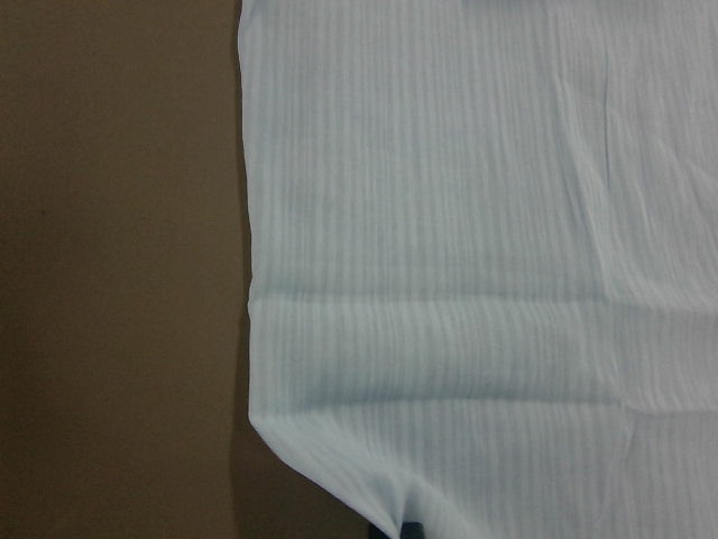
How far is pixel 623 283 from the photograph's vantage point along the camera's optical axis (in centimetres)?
22.2

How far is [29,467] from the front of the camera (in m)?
0.17

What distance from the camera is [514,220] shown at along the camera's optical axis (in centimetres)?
22.3

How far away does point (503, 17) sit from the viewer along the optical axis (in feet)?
0.83

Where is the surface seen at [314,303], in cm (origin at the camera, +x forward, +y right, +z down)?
(20.0, -1.7, 1.2)

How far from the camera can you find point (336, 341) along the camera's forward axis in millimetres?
194

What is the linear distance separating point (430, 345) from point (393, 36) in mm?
143

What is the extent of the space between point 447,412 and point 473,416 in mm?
10

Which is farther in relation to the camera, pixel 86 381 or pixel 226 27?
pixel 226 27

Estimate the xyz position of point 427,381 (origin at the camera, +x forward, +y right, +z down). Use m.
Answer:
(0.197, 0.026, 0.041)

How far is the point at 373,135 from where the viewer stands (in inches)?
8.86

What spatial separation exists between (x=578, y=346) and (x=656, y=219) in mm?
73

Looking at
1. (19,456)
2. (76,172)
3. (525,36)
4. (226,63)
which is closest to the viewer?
(19,456)

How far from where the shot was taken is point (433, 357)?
20.0cm

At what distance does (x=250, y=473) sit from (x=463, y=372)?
0.283 ft

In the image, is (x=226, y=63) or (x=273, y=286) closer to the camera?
(x=273, y=286)

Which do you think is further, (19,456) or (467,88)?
(467,88)

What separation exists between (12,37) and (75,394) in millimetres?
151

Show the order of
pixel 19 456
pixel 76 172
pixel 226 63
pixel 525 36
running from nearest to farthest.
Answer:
1. pixel 19 456
2. pixel 76 172
3. pixel 226 63
4. pixel 525 36

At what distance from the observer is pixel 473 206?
22.3 centimetres

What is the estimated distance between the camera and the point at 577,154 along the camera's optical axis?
0.24 m

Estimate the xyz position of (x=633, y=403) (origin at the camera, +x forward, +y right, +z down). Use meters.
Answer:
(0.209, 0.110, 0.053)

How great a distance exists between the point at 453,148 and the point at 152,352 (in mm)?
148
